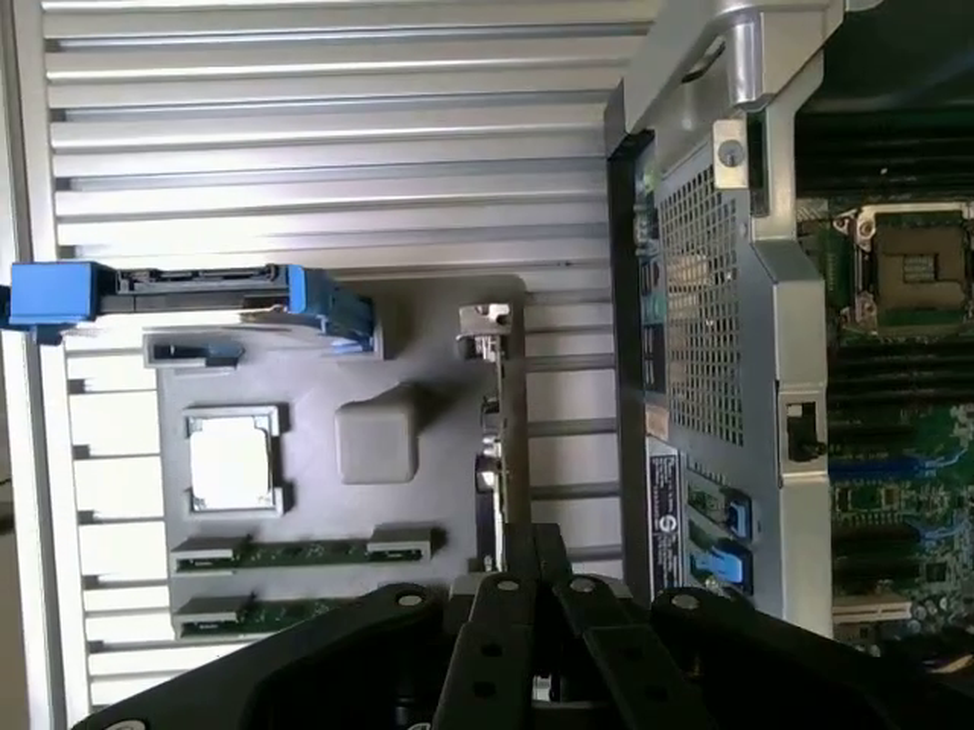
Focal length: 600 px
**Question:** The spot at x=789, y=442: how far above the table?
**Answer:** Roughly 0.170 meters

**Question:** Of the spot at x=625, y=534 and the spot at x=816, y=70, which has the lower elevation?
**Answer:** The spot at x=625, y=534

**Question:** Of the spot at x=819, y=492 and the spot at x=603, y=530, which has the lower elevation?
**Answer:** The spot at x=603, y=530

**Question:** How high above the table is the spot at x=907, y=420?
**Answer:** Roughly 0.019 meters

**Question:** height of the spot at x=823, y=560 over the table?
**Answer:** Roughly 0.170 meters

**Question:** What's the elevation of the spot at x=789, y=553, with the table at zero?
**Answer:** Roughly 0.170 meters

